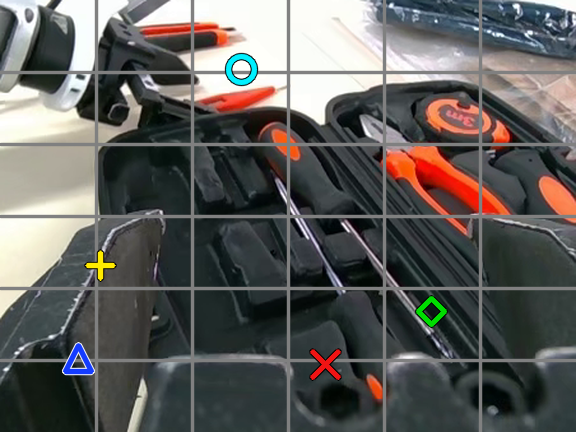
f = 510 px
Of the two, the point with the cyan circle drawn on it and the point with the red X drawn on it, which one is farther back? point with the cyan circle drawn on it
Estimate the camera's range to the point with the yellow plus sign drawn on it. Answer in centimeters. 6.8
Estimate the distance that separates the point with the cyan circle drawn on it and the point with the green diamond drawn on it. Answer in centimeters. 28.4
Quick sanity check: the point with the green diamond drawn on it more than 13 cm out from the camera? Yes.
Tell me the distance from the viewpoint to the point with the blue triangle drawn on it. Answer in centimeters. 6.0
